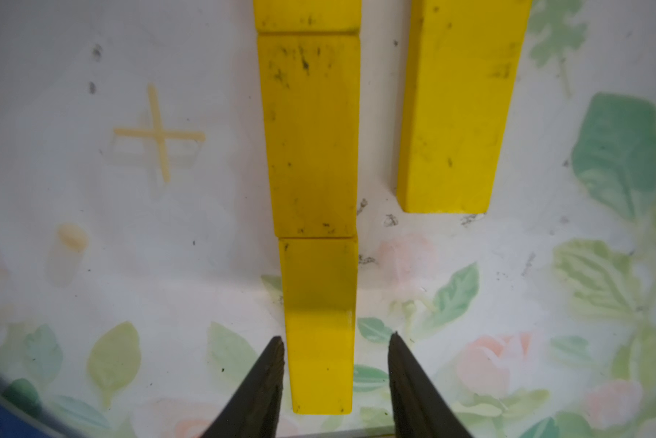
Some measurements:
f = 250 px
The arm's lateral step to align the jaws with the short yellow block at 310,66 is 0.3 in to the left.
In the pointing direction, the distance still to close between the jaws and the short yellow block at 310,66 is 0.7 in.
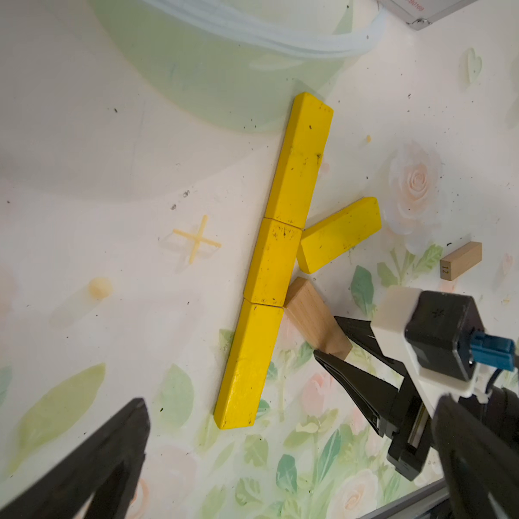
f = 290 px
The arm's lateral step to align the jaws with the slanted yellow block at 310,117 is 0.5 in to the right.
In the pointing direction, the distance still to close between the jaws and the plain pale block at 308,312 is 5.3 in.
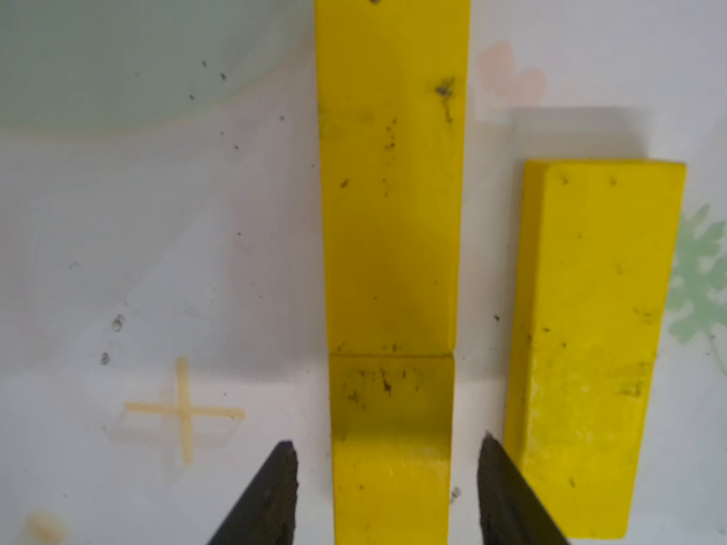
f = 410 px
The arm's lateral step to align the jaws with the yellow block at 600,211 is 1.7 in to the right.
In the pointing direction, the distance still to close between the jaws and the yellow block at 600,211 is 0.6 in.
